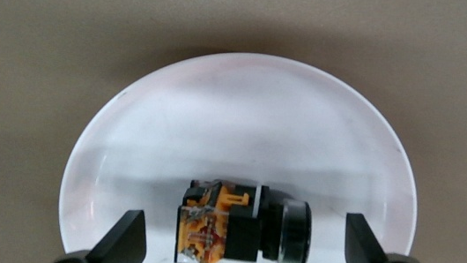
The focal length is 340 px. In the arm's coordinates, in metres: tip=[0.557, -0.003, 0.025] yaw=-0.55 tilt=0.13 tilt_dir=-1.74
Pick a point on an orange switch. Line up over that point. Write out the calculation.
Orange switch: pixel (242, 236)
Going straight down, the gripper lands at: (248, 219)
Offset right in the picture ≈ -0.003 m
Offset up in the picture ≈ -0.009 m
Picture right, in the arm's axes = (cos(yaw), sin(yaw)) = (cos(-0.55), sin(-0.55)) = (0.853, -0.523)
Picture up, in the arm's axes = (-sin(yaw), cos(yaw)) = (0.523, 0.853)
Move = offset right × picture right + offset up × picture up = -0.003 × (0.853, -0.523) + (-0.009) × (0.523, 0.853) = (-0.007, -0.006) m
New position = tip + move = (0.557, -0.003) + (-0.007, -0.006) = (0.550, -0.009) m
Length of the move = √((-0.007)² + (-0.006)²) = 0.009 m
Lined up to begin with (within 0.02 m)? 0.009 < 0.02, so yes
